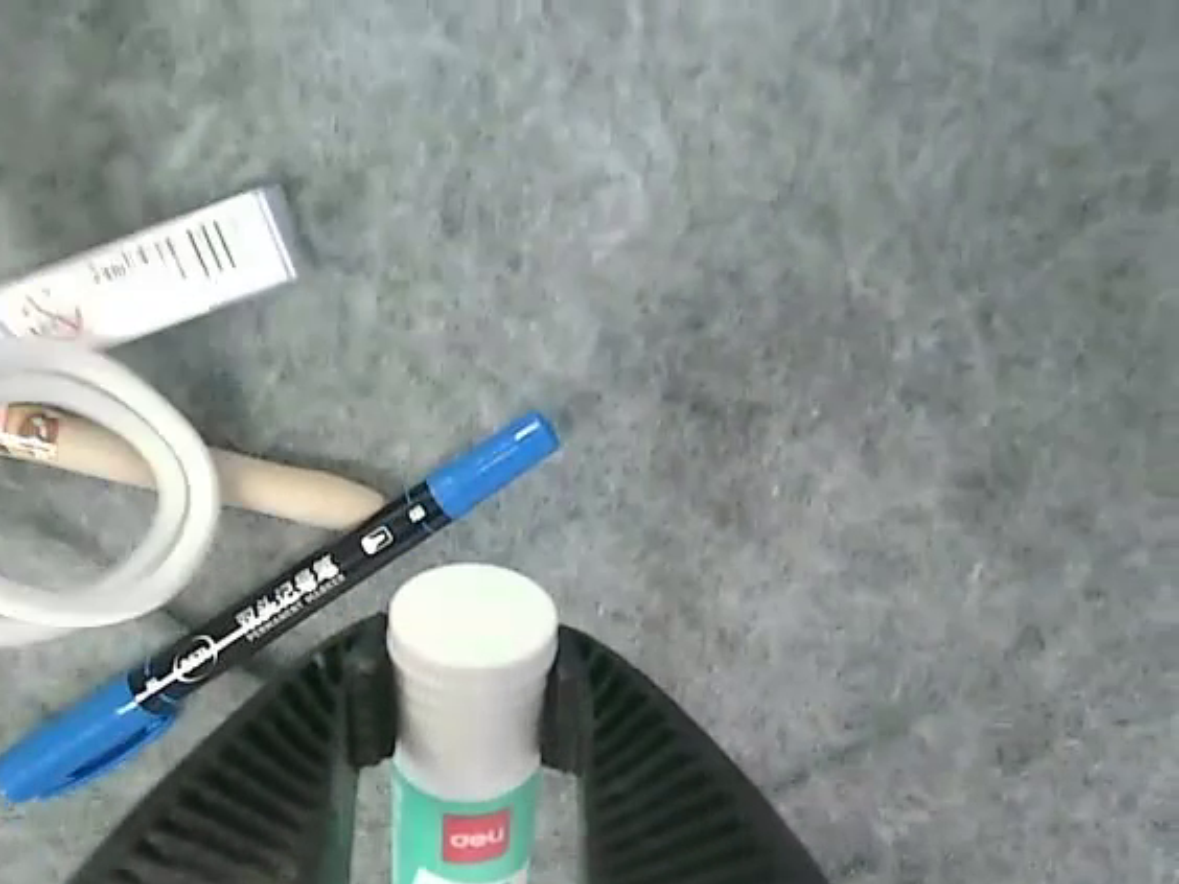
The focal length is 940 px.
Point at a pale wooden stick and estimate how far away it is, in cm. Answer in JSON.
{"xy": [293, 494], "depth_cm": 19.4}
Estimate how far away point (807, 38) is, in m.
0.173
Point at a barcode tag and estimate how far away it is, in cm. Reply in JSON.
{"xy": [134, 272], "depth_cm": 17.5}
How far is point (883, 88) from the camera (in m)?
0.176
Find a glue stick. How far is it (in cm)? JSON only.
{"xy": [460, 839], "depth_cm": 12.7}
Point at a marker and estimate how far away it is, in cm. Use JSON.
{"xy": [272, 607], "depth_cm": 19.7}
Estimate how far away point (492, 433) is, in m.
0.194
